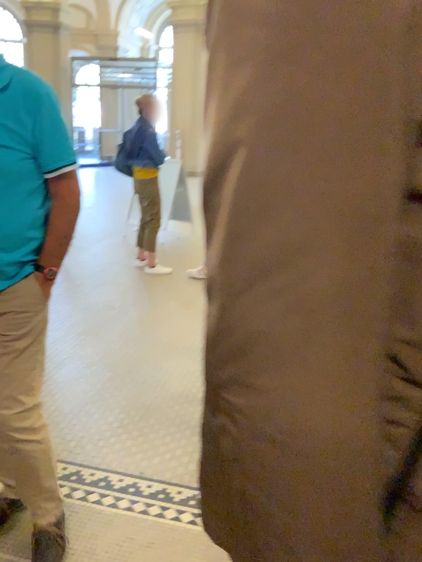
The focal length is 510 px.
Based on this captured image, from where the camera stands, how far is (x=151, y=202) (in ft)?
16.1

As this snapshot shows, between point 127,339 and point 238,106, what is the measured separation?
10.4ft

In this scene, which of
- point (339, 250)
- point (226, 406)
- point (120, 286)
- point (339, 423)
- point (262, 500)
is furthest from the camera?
point (120, 286)

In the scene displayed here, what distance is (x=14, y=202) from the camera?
1.41 m

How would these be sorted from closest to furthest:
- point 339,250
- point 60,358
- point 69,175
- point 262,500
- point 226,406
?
point 339,250 < point 262,500 < point 226,406 < point 69,175 < point 60,358

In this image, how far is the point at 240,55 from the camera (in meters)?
0.36

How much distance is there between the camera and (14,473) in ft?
6.24

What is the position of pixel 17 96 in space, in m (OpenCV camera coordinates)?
(-0.53, -0.50, 1.39)

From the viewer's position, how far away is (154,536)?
181 centimetres

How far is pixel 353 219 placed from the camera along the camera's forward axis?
1.12ft

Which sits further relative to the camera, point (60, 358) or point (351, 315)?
point (60, 358)

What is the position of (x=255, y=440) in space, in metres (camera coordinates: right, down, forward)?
(0.03, 0.12, 0.40)

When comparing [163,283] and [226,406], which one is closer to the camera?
[226,406]

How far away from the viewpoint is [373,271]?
1.13 ft

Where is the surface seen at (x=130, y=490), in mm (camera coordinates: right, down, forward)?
(-319, 826, 2028)

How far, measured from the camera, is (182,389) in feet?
9.22

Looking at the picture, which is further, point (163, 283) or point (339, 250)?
point (163, 283)

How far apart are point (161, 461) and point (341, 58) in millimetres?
2109

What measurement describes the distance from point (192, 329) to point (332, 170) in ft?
10.9

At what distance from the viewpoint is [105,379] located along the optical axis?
288 centimetres

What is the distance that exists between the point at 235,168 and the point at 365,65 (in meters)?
0.11

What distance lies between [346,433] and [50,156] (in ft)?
4.25

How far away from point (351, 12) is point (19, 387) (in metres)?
1.47
